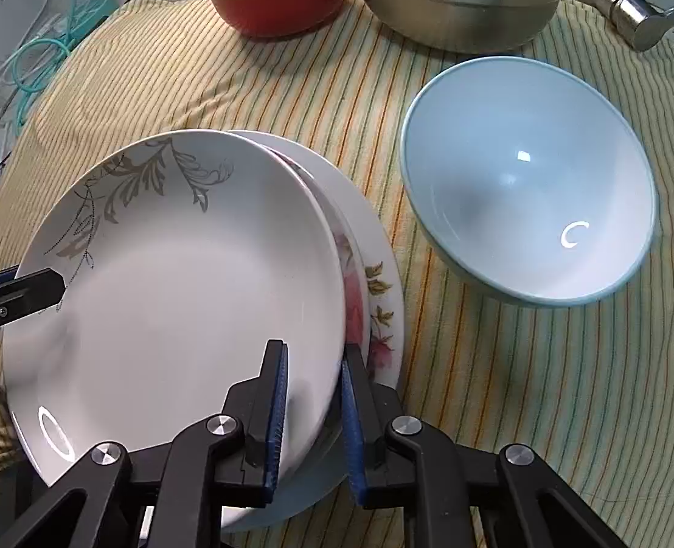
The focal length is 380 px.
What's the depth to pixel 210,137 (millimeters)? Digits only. 151
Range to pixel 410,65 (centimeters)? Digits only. 20.8
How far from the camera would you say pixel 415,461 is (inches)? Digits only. 2.8
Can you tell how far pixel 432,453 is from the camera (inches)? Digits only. 2.8
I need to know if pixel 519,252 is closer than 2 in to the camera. No.
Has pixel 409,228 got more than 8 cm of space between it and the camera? Yes.
